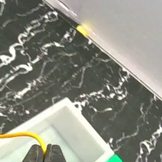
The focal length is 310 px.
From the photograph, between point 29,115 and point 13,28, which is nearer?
point 29,115

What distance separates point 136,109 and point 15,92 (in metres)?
0.261

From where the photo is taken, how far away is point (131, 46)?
71.2 centimetres

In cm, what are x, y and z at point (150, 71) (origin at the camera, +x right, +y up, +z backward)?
(15.7, 1.9, -71.8)

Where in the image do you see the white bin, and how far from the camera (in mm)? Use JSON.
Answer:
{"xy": [58, 133], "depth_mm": 551}

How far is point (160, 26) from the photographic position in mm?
652

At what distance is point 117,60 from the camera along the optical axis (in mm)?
727

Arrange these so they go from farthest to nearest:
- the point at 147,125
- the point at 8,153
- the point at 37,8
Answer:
the point at 37,8, the point at 147,125, the point at 8,153

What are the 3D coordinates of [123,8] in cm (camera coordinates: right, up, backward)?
(8.9, 15.0, -67.7)

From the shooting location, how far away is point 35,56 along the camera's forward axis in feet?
2.092

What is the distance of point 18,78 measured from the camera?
0.591m

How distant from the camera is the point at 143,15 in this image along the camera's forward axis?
661 millimetres

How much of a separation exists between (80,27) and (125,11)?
4.62 inches

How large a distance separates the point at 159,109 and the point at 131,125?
0.093 meters

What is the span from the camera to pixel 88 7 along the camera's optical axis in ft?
2.362

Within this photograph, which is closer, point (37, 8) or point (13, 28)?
point (13, 28)

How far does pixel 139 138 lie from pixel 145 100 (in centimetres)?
10.1

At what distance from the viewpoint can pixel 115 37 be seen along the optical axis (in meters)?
0.722
